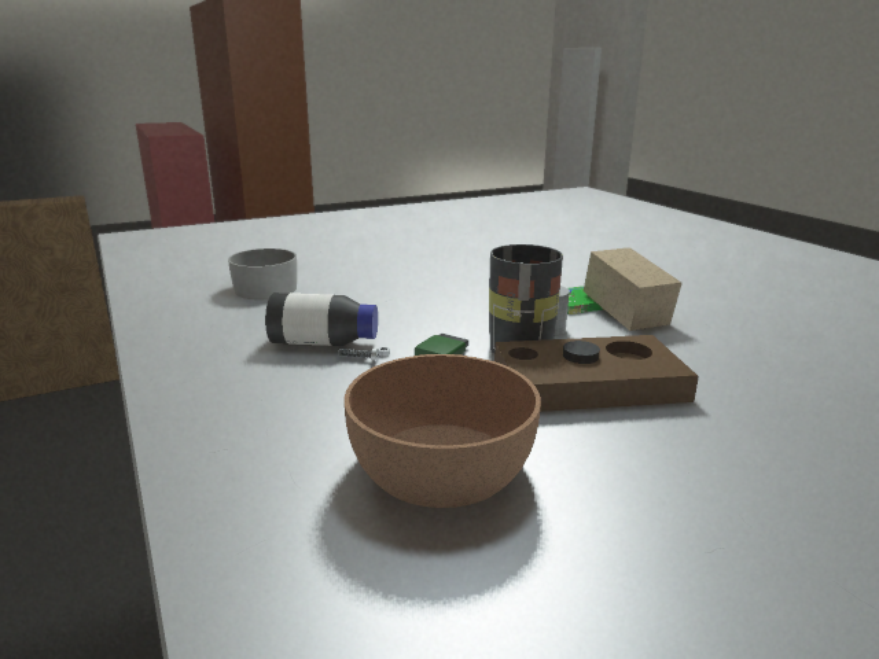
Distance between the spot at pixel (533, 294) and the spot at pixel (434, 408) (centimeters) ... 14 cm
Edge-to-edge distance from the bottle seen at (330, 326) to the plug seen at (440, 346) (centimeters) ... 4 cm
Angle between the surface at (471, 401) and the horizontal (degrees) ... 70°
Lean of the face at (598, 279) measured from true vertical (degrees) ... 0°
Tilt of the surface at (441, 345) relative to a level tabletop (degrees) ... 0°
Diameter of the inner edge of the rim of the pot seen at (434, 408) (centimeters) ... 11 cm
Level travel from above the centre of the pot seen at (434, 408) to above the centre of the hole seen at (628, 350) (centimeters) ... 20 cm
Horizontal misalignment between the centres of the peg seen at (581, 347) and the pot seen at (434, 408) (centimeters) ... 16 cm
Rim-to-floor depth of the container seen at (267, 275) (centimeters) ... 3 cm
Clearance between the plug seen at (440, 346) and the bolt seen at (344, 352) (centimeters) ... 3 cm
